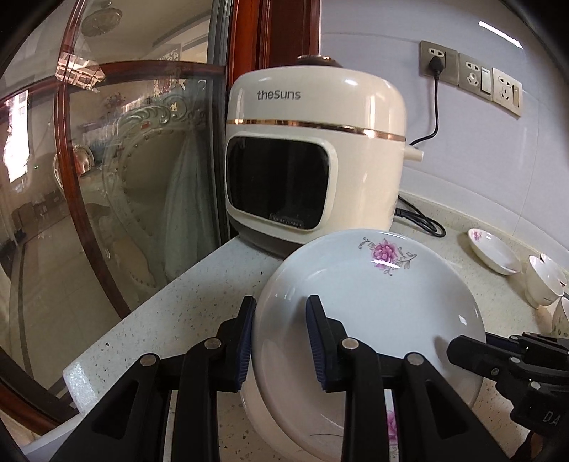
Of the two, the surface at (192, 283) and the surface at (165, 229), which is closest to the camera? The surface at (192, 283).
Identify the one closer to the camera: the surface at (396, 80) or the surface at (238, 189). The surface at (238, 189).
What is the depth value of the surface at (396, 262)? 14.4 centimetres.
